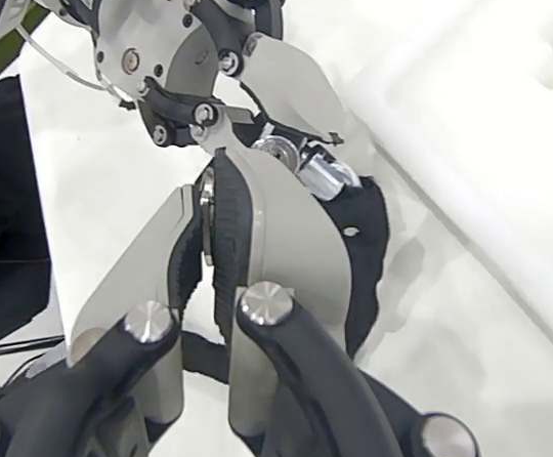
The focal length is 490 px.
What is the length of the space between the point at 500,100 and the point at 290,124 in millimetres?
115

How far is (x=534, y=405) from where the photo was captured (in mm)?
238

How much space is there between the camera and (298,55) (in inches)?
7.72

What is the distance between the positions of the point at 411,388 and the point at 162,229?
0.655 feet

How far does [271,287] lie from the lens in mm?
92

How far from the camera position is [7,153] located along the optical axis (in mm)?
536

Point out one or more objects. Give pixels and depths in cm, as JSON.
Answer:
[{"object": "cylinder", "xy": [318, 173], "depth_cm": 20.0}]

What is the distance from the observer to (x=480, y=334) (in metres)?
0.255

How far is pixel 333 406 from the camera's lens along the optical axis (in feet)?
0.244

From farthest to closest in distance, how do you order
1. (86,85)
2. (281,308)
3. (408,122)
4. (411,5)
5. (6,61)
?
(6,61)
(86,85)
(411,5)
(408,122)
(281,308)

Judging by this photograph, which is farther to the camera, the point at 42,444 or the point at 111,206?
the point at 111,206

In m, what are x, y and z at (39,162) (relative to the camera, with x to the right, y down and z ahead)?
(-0.252, -0.067, 0.483)

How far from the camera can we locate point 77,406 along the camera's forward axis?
7.2 centimetres

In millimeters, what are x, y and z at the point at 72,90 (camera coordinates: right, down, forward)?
(-218, -143, 484)

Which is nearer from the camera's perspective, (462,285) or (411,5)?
(462,285)

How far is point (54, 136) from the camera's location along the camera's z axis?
0.481m

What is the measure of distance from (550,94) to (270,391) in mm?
208

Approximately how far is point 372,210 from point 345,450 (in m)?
0.147
